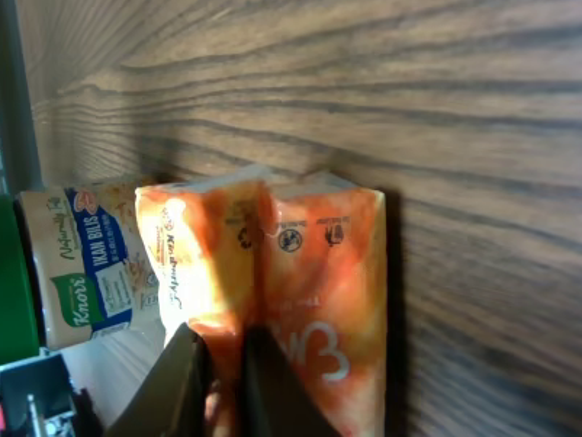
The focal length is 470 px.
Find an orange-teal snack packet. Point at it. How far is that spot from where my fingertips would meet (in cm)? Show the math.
Where the fingertips would meet: at (230, 346), depth ≈ 9.5 cm
Orange-teal snack packet: at (320, 214), depth ≈ 9.0 cm
Forward = object depth − fingertip depth = 9.0 − 9.5 = -0.5 cm
Right of the fingertips ≈ 1.7 cm
Down from the fingertips ≈ -2.7 cm
Total distance = √(forward² + right² + down²) = √((-0.5)² + 1.7² + (-2.7)²) = 3.2 cm
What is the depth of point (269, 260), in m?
0.091
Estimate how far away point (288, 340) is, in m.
0.093
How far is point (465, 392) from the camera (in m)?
0.086
